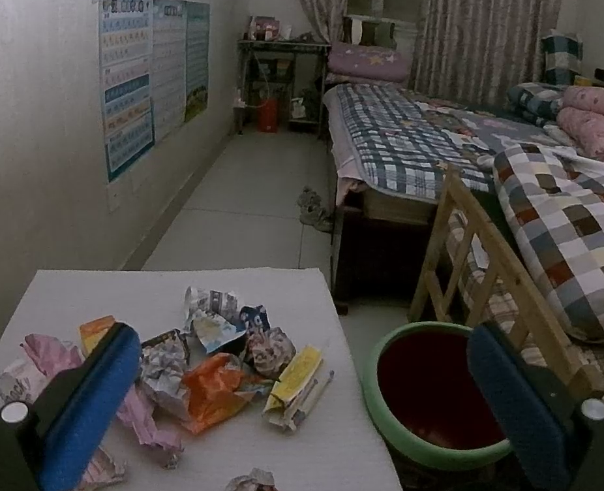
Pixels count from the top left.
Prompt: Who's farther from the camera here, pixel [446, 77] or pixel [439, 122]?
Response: I'd go with pixel [446, 77].

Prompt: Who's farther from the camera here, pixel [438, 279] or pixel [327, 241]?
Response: I'd go with pixel [327, 241].

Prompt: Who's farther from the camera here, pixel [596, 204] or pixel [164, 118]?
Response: I'd go with pixel [164, 118].

